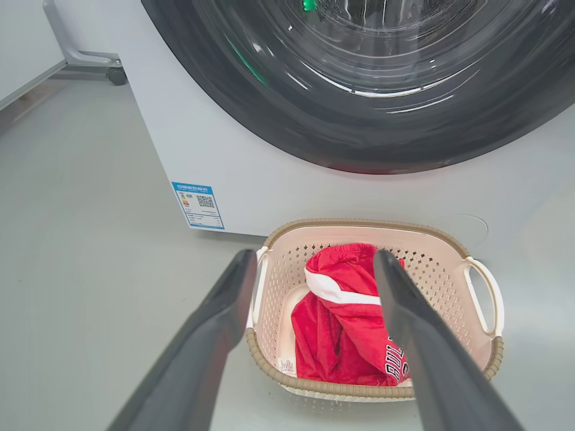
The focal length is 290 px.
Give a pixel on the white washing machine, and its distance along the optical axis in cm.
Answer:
[272,179], 43.9 cm

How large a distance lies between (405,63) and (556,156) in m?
0.222

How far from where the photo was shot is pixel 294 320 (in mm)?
404

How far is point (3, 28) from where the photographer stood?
726 mm

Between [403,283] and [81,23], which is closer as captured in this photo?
[403,283]

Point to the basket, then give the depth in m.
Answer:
(357, 224), 0.415 m

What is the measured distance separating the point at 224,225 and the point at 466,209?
0.402 m

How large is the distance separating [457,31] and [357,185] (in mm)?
215

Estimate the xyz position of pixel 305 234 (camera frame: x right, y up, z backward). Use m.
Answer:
(0.026, -0.029, -0.422)

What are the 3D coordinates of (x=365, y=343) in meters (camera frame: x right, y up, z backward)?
(0.083, -0.138, -0.310)

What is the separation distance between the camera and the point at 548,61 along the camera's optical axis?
0.230m

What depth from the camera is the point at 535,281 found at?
19.36 inches

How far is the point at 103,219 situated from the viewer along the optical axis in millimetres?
622

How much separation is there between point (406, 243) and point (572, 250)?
43.5 cm

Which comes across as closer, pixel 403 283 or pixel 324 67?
pixel 403 283

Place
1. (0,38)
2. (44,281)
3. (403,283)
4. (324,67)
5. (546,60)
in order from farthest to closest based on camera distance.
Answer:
(0,38)
(44,281)
(324,67)
(546,60)
(403,283)

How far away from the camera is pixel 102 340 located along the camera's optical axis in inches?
18.04

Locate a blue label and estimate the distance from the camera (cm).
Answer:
[198,205], 52.1 cm

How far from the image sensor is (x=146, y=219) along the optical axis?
61.6 centimetres

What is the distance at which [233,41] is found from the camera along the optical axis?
0.292 m
